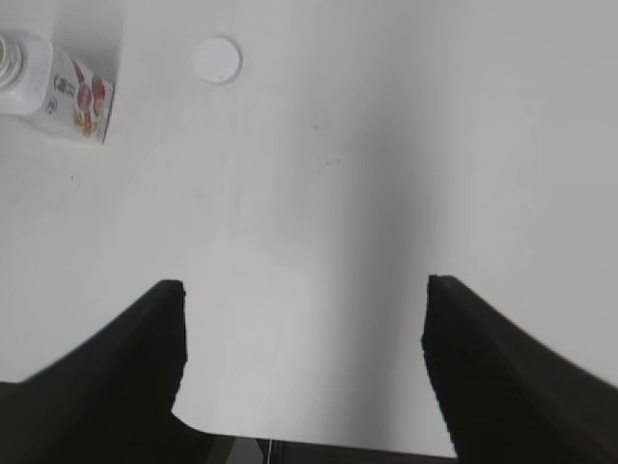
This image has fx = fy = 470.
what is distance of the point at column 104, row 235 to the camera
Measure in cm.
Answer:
Looks like 39.5 cm.
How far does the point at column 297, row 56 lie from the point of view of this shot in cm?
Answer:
About 40.0 cm from the camera.
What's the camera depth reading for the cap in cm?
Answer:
The camera is 40.0 cm from the cap.
